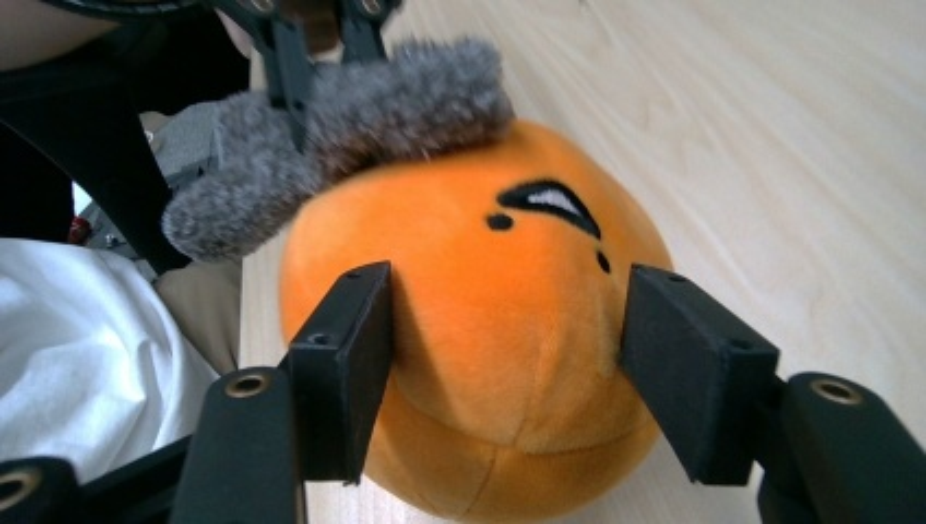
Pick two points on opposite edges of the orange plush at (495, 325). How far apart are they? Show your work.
Actual size ≈ 9.6 cm
Endpoints: (399, 164), (598, 496)
Size in the image = √((598 - 399)² + (496 - 164)²) = 387 px
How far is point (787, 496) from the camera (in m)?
0.063
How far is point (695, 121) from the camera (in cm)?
26.4
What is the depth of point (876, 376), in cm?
17.2
